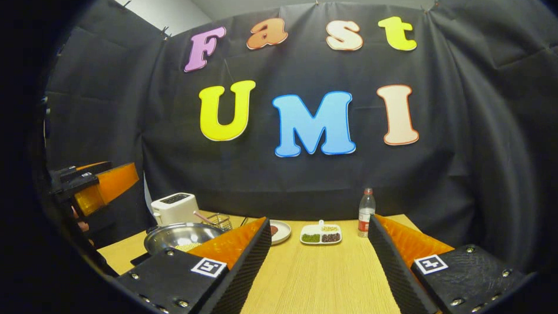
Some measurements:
The white toaster at 174,207 and the wooden tabletop at 321,284: which is further from the camera?
the white toaster
The spot at pixel 288,0 and the spot at pixel 220,174: which is further from the camera?
the spot at pixel 288,0
The spot at pixel 328,235 and the spot at pixel 264,92: which is further from the camera?
the spot at pixel 264,92
What's the depth of the spot at pixel 320,59 in this frame?
about 75.8 cm
So how far away from us is the spot at pixel 458,63 in this picture?
about 47.9 cm
